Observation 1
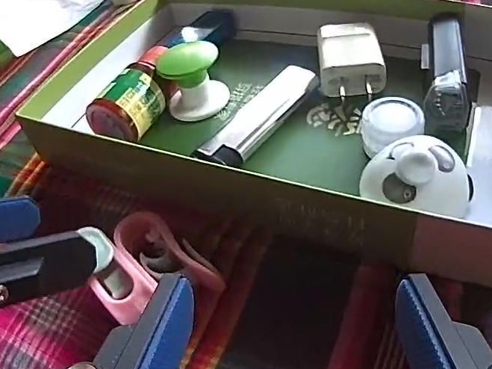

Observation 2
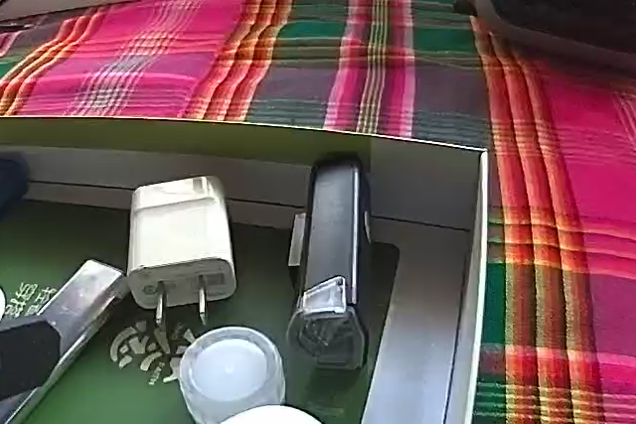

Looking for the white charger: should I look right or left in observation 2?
Left

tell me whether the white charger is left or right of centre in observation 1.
Right

